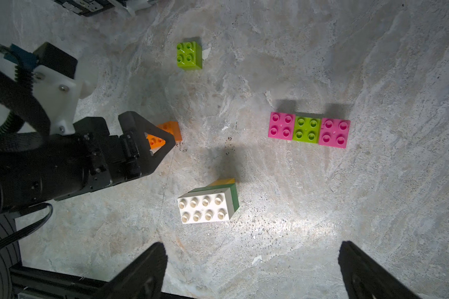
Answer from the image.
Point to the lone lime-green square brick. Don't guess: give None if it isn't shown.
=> (189,55)
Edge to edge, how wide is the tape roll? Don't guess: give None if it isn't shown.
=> None
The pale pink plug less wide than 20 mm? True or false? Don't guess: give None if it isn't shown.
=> None
